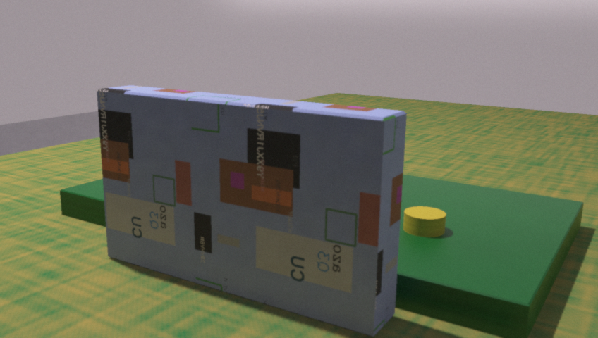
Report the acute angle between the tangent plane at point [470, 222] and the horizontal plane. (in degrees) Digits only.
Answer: 0
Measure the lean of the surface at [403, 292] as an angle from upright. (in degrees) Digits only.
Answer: 0
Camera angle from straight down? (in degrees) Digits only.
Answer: 76
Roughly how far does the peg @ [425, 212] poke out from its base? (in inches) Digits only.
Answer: 0.3
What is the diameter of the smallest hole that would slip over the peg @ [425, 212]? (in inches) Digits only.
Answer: 0.6
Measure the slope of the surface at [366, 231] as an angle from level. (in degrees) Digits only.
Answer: 90
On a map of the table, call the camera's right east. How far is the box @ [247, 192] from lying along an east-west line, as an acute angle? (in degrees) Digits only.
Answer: 31
